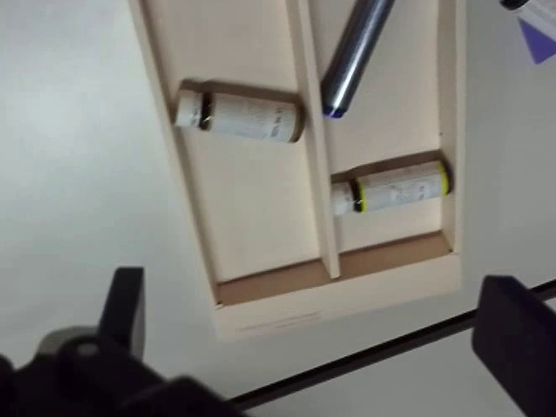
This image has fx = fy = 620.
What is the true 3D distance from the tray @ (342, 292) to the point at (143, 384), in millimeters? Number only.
368
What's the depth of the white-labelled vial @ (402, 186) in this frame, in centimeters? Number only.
42.3
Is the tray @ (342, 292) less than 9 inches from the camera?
no
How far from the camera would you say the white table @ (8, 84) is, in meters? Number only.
0.364
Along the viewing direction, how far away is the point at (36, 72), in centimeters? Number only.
36.4
